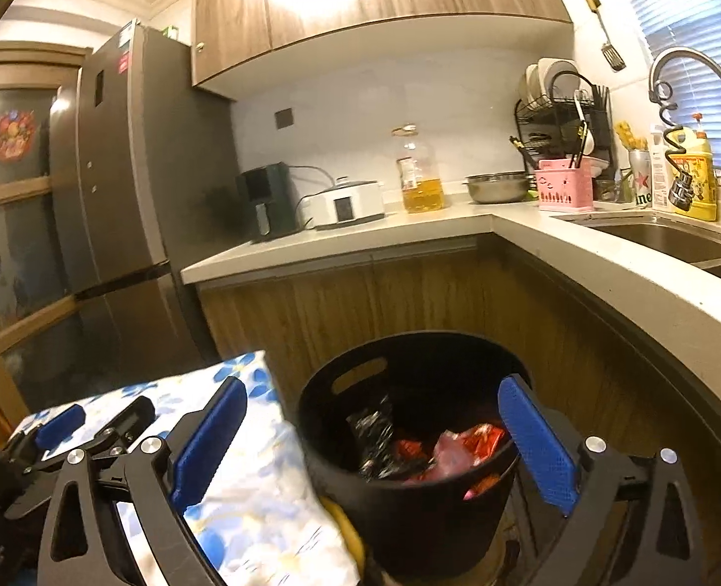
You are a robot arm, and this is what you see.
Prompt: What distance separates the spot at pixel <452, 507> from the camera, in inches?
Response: The picture puts the spot at pixel <452, 507> at a depth of 7.0 inches.

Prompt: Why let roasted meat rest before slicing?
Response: Resting helps the meat keep its juices when it is cut.

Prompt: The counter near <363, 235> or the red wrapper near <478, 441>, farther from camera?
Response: For the counter near <363, 235> versus the red wrapper near <478, 441>, the deeper object is the counter.

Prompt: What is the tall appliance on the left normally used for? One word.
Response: Refrigeration

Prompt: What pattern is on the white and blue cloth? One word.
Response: Floral

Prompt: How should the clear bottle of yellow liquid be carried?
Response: Upright, with a firm grip

